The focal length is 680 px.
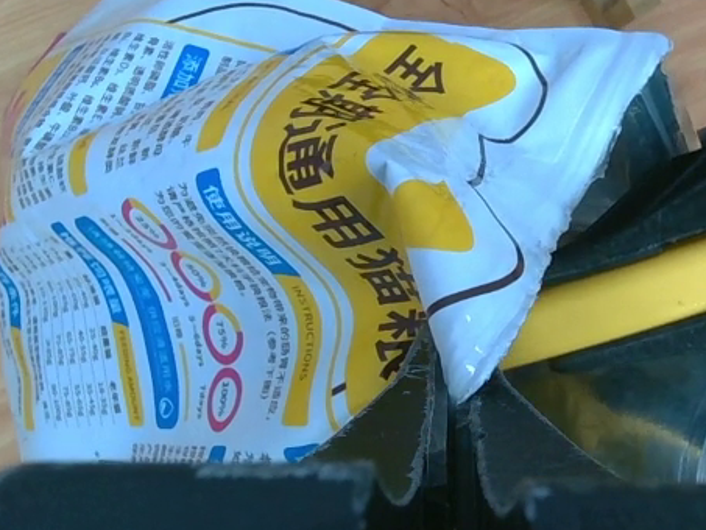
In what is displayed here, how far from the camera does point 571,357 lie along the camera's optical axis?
20.9 cm

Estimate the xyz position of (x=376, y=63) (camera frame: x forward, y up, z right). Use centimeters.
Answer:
(17.3, 5.2, 0.7)

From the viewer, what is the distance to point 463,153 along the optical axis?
0.138 meters

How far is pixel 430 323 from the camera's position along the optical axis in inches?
4.42

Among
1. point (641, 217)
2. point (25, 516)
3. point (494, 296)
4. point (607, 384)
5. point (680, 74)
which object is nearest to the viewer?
point (25, 516)

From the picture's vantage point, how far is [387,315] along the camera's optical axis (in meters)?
0.151

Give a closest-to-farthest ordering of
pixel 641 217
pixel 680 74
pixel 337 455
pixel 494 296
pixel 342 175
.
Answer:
pixel 337 455, pixel 494 296, pixel 342 175, pixel 641 217, pixel 680 74

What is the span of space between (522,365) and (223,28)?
0.149 metres

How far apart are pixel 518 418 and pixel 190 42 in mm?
182

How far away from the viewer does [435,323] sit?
0.365 feet

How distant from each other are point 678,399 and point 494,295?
13.2cm

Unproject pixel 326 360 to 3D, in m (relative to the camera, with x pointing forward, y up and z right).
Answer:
(0.163, -0.023, -0.006)

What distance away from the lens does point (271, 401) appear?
173 millimetres

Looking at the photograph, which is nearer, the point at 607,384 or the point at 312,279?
the point at 312,279

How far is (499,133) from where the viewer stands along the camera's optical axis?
14.3cm

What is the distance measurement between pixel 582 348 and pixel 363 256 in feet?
0.304

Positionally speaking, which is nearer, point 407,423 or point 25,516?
point 25,516

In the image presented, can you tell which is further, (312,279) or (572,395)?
(572,395)

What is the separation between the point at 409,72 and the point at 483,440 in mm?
108

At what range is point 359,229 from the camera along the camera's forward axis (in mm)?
152

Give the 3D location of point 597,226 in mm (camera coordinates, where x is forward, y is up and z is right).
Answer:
(209, 12, 79)

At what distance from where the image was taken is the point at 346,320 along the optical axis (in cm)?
15.8

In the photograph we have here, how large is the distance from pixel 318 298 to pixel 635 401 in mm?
119
